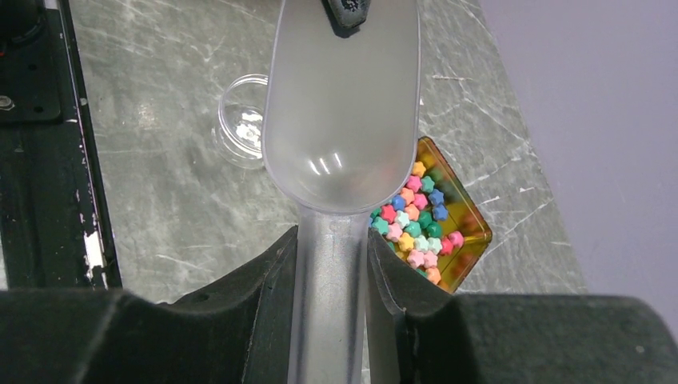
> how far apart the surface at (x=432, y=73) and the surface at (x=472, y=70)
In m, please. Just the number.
0.111
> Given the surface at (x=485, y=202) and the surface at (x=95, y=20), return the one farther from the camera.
surface at (x=485, y=202)
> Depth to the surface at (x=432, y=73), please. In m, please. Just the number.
0.587
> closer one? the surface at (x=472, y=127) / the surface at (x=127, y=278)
surface at (x=127, y=278)
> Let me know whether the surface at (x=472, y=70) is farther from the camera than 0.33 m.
Yes.
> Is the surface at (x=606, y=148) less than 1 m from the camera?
Yes.
